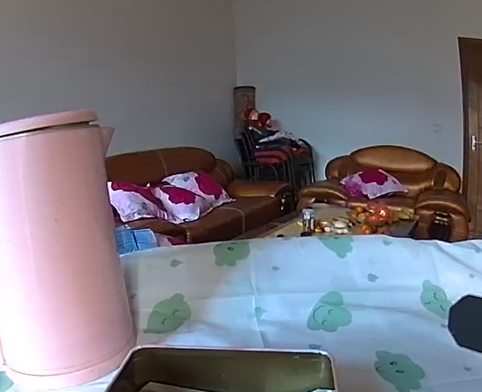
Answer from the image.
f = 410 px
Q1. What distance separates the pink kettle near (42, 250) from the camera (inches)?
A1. 11.8 inches.

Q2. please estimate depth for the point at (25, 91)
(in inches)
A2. Maybe 98.2 inches.

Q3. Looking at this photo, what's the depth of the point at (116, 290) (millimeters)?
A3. Depth: 356 millimeters.

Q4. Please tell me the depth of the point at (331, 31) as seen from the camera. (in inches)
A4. Its depth is about 172.2 inches.

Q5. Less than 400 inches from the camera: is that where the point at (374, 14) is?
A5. yes

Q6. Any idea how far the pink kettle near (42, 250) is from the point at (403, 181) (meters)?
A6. I get 3.804 meters.

